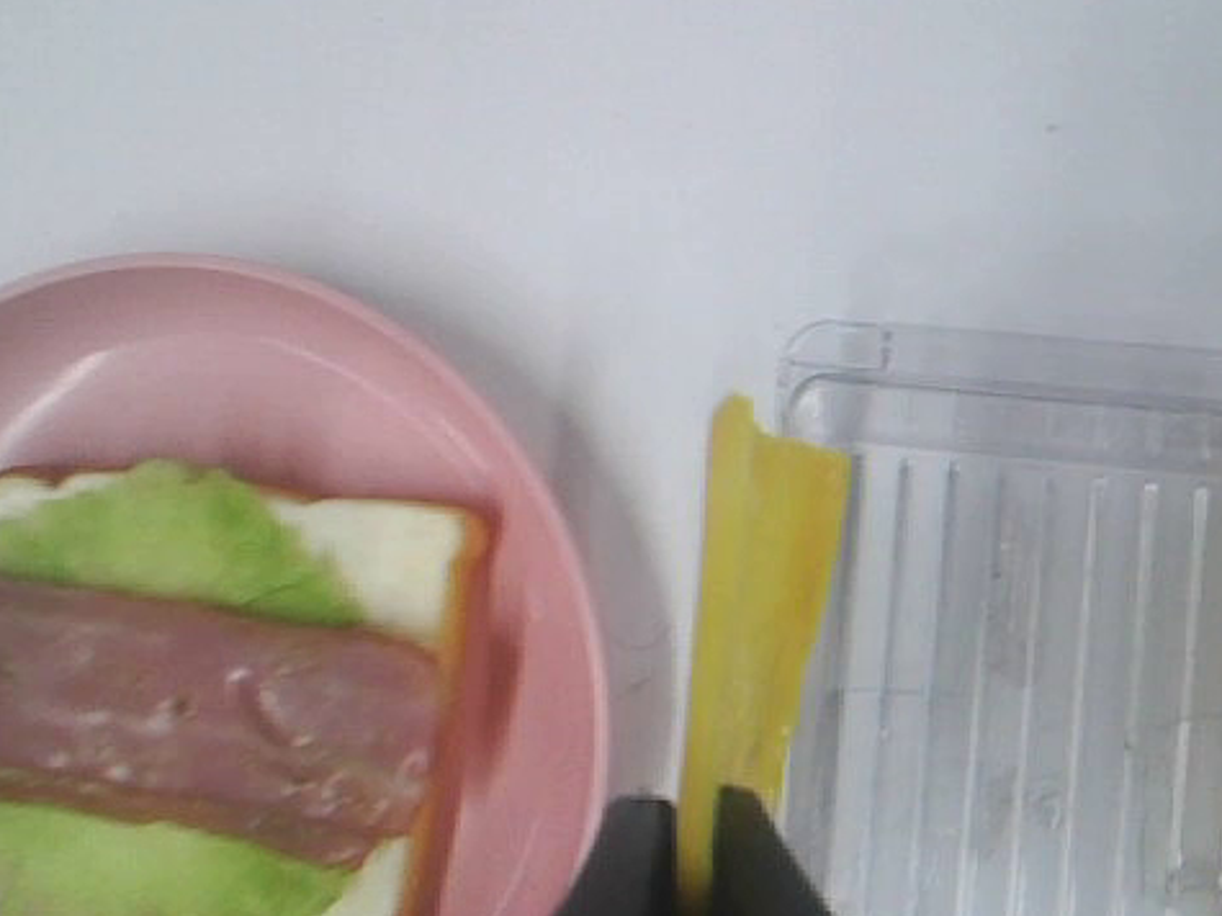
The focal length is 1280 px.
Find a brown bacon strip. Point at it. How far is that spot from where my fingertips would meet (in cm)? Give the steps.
Where the fingertips would meet: pixel (673, 889), depth ≈ 12.0 cm
Brown bacon strip: pixel (286, 737), depth ≈ 28.3 cm
Ahead = object depth - fingertip depth = 28.3 - 12.0 = 16.3 cm
Right of the fingertips ≈ -8.4 cm
Down from the fingertips ≈ 0.9 cm
Total distance = √(ahead² + right² + down²) = √(16.3² + (-8.4)² + 0.9²) = 18.4 cm
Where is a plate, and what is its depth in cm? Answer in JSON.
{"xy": [109, 364], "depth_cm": 31.2}
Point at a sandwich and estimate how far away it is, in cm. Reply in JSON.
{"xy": [160, 685], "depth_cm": 28.8}
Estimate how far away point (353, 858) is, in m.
0.283
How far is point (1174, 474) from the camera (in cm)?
29.4
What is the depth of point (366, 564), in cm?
29.1
